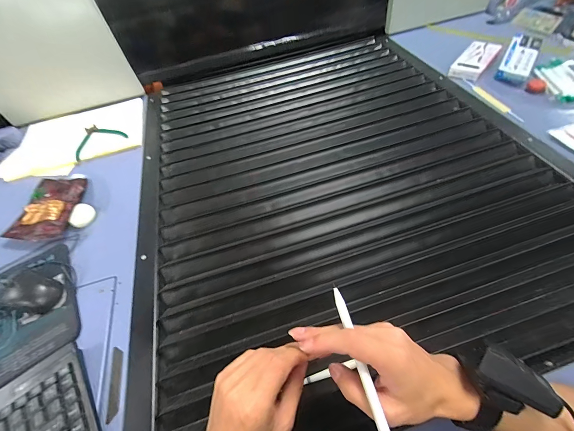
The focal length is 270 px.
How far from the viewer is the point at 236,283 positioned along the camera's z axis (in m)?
0.44

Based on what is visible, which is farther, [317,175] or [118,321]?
[317,175]

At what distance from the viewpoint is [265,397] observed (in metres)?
0.23

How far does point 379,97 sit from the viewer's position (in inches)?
27.21

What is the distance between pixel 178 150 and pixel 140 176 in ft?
0.34

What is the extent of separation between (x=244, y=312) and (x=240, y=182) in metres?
0.27

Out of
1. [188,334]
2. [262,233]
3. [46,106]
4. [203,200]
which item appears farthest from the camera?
[46,106]

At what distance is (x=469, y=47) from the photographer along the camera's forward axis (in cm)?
71.3

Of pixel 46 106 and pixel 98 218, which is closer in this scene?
pixel 98 218

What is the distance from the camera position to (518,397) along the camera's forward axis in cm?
22.6

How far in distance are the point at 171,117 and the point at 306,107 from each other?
1.205 ft

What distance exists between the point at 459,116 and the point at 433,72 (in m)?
0.18

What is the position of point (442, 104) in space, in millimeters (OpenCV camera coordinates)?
(366, -261, 633)

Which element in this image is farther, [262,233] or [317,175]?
[317,175]

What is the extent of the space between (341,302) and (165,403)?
10.68 inches

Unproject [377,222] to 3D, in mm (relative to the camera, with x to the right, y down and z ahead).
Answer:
(167, 13, 493)

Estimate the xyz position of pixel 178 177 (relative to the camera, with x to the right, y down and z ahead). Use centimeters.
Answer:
(-23.6, -8.2, 58.5)

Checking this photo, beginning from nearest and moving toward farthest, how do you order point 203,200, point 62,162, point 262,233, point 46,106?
point 262,233
point 203,200
point 62,162
point 46,106

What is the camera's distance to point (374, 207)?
51.1 cm

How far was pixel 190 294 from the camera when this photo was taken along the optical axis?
426 millimetres

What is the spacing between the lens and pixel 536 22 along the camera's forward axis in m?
1.07

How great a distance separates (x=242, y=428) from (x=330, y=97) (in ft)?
2.42

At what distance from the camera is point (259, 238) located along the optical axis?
48.8 centimetres
